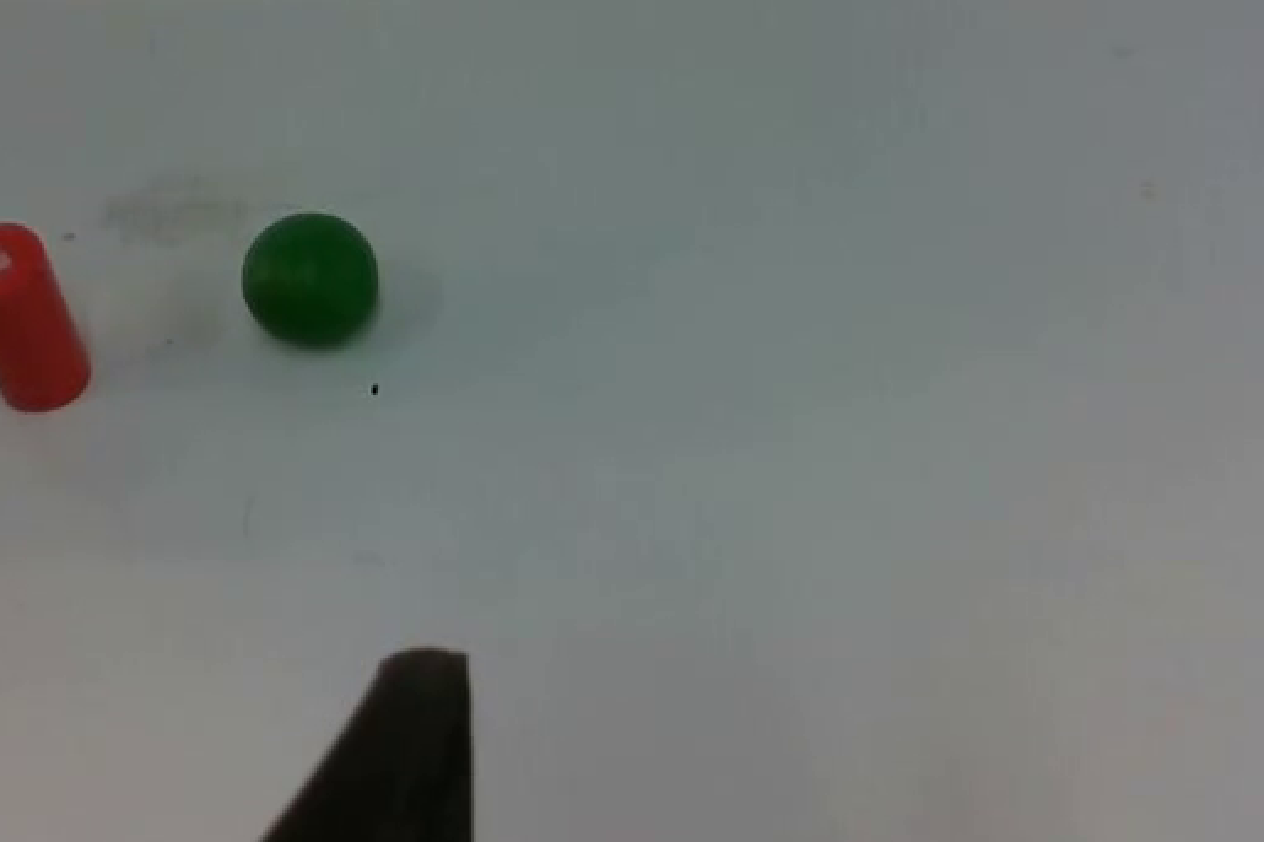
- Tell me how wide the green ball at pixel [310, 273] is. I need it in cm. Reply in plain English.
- The span of the green ball at pixel [310, 273] from edge to edge is 4.3cm.
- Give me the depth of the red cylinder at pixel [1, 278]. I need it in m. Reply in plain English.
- From the lens, the red cylinder at pixel [1, 278] is about 0.435m away.
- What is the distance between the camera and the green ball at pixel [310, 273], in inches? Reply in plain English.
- Seen from the camera, the green ball at pixel [310, 273] lies at a depth of 18.6in.
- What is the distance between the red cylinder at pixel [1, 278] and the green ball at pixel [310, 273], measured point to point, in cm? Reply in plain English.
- Measured point to point, the red cylinder at pixel [1, 278] and the green ball at pixel [310, 273] are 9.1cm apart.
